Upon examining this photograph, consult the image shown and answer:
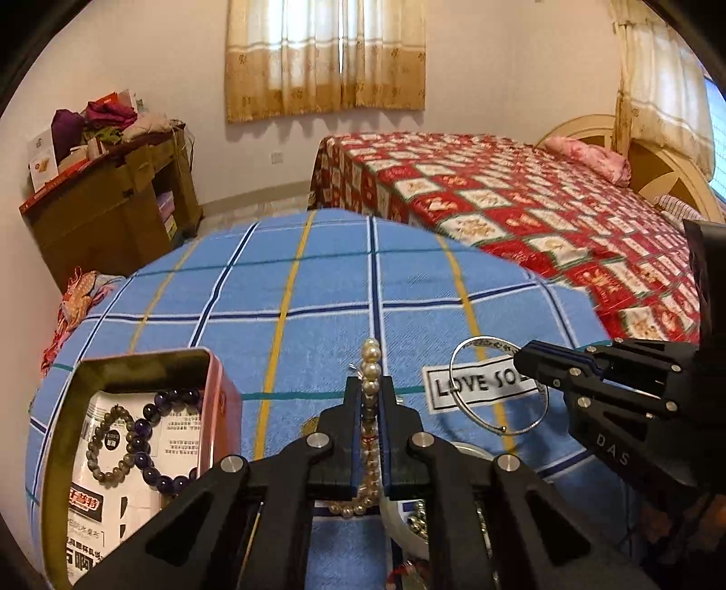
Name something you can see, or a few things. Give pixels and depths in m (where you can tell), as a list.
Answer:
- pearl necklace [370,363]
- open tin box [136,363]: 0.147 m
- thin silver bangle [497,386]
- blue checked cloth [318,291]: 0.250 m

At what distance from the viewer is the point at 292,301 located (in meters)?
0.241

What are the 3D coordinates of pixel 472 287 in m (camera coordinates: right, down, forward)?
(0.096, -0.023, 0.242)

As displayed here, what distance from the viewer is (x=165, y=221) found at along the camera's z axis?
3.935 feet

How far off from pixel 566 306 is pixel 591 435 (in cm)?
16.0

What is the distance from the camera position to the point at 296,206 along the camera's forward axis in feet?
6.262

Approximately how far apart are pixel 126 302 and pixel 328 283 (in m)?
0.247

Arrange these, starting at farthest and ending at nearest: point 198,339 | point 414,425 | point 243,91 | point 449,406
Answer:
point 243,91
point 198,339
point 449,406
point 414,425

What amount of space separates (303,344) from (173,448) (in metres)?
0.127

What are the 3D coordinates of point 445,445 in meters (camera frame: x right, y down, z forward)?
(0.024, 0.040, 0.075)

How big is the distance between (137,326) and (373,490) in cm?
26.6

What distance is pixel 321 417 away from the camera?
9.2 centimetres

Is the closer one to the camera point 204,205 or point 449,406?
point 449,406

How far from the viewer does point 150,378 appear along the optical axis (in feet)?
0.518

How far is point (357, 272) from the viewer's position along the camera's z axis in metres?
0.267

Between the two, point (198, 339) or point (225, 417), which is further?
point (198, 339)

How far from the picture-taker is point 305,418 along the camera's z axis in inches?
6.62

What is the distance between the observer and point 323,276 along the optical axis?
26.5 cm
